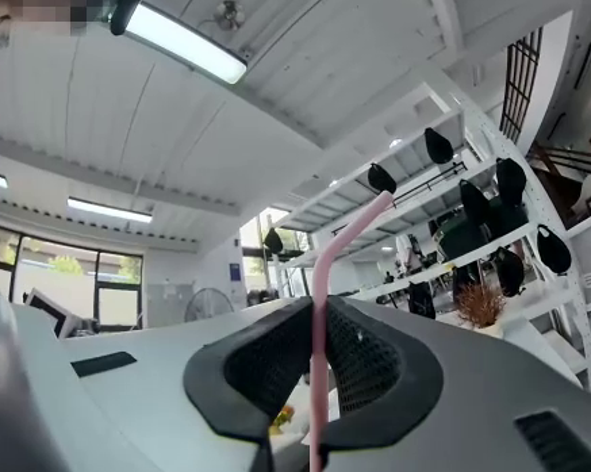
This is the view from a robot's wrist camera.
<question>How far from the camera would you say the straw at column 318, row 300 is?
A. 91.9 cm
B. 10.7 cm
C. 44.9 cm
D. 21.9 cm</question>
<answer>B</answer>
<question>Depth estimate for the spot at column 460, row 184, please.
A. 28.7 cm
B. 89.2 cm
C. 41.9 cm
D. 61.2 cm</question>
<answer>B</answer>
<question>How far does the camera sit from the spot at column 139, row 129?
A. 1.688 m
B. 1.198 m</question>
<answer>A</answer>
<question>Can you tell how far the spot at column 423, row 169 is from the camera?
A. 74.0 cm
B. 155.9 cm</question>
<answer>B</answer>
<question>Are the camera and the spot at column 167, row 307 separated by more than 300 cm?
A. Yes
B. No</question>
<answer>A</answer>
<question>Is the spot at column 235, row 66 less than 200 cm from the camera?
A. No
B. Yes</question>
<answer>B</answer>
